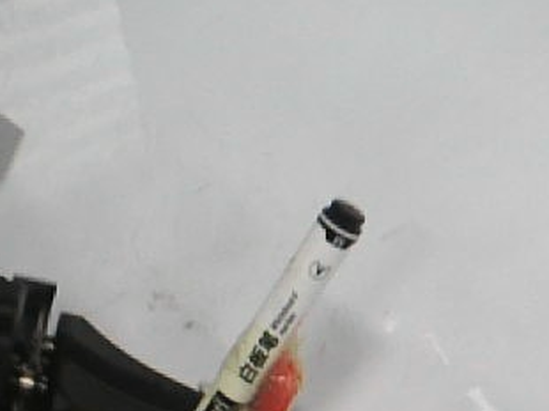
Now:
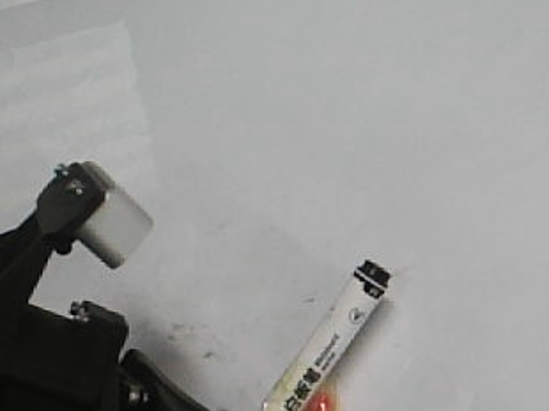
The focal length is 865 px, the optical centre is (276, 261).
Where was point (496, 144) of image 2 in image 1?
[491, 99]
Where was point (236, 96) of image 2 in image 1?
[217, 52]
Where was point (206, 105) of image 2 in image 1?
[186, 61]
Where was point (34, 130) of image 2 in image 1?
[9, 89]
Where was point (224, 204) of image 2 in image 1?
[204, 166]
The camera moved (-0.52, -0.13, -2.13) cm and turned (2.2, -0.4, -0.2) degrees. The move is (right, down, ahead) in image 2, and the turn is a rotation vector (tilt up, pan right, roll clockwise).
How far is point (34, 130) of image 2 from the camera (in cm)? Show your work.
Match in image 1: (9, 89)
Lens distortion: small
With the camera's turn undone = (9, 89) rotated by (-2.2, 0.4, 0.2) degrees = (18, 123)
Shift in x = 18 - 34 = -16 px
Pixels from centre = 18 - 276 = -258 px
Depth = (focal length · move right - pixels from centre · move ahead) / shift = (865 · (-0.52) - (-258) · (-2.13)) / (-16) = (-449.8 - 549.54) / (-16) = -999.34 / (-16) = 62.5 cm
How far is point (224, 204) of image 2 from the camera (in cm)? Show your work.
Match in image 1: (204, 166)
Lens distortion: small
With the camera's turn undone = (204, 166) rotated by (-2.2, 0.4, 0.2) degrees = (211, 199)
Shift in x = 211 - 224 = -13 px
Pixels from centre = 211 - 276 = -65 px
Depth = (focal length · move right - pixels from centre · move ahead) / shift = (865 · (-0.52) - (-65) · (-2.13)) / (-13) = (-449.8 - 138.45) / (-13) = -588.25 / (-13) = 45.2 cm
